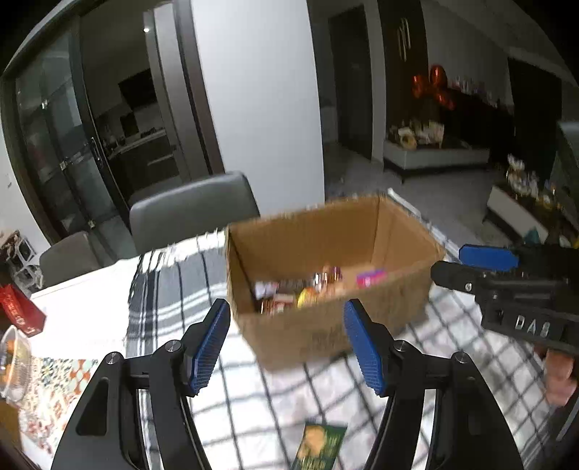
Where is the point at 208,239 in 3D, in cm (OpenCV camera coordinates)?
(-18.9, -1.6, 51.8)

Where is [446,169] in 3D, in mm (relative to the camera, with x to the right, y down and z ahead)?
(2008, -969, 2151)

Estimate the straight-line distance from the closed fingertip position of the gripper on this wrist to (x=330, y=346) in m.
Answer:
0.160

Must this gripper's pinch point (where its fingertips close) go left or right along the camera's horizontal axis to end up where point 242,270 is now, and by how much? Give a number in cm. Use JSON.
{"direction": "left", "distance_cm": 6.4}

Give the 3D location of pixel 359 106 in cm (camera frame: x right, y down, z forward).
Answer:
(91.4, -176.6, 230.8)

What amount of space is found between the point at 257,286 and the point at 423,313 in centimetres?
28.0

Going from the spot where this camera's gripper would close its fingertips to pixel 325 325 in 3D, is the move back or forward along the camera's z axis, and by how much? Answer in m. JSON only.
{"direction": "forward", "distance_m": 0.077}

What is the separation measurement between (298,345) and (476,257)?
196 millimetres

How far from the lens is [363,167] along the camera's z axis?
2.411 metres

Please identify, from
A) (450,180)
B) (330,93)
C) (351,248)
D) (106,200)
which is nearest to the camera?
(351,248)

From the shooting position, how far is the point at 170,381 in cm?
5.9

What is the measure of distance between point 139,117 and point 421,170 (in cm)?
389.3

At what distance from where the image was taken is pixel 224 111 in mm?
966

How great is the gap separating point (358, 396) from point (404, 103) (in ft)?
8.540

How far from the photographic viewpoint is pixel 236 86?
891 mm

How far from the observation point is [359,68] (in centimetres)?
192.7

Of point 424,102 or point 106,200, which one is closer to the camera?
point 106,200

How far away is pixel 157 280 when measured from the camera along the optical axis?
1.425 feet

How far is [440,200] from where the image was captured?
177.3cm

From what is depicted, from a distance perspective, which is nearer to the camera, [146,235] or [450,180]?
[146,235]

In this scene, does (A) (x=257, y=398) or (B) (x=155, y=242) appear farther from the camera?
(B) (x=155, y=242)

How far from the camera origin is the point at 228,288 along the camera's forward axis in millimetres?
201

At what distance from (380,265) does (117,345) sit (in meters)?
0.523

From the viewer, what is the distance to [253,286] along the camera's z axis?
0.351 meters

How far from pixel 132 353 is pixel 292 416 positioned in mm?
299

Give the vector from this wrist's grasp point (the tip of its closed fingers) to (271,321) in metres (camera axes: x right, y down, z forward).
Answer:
(-0.013, 0.029, 0.050)

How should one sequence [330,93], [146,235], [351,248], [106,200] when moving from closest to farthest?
[351,248], [146,235], [106,200], [330,93]
